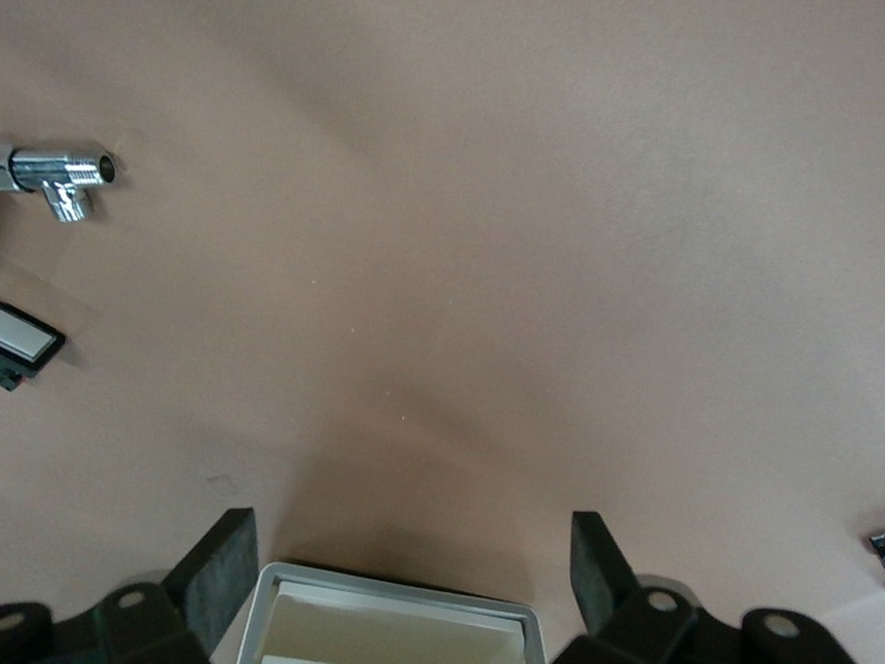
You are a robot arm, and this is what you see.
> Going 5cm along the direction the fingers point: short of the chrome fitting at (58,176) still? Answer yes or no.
Yes.
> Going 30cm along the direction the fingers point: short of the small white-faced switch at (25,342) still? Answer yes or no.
No.
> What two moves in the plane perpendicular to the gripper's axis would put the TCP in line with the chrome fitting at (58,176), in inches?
7.8in left, 5.4in up.
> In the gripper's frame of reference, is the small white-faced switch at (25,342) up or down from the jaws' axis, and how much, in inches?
1.7in up.
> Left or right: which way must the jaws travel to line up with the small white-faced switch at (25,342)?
Left.
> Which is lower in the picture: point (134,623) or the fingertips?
Point (134,623).
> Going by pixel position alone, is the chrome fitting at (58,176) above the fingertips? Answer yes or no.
Yes.
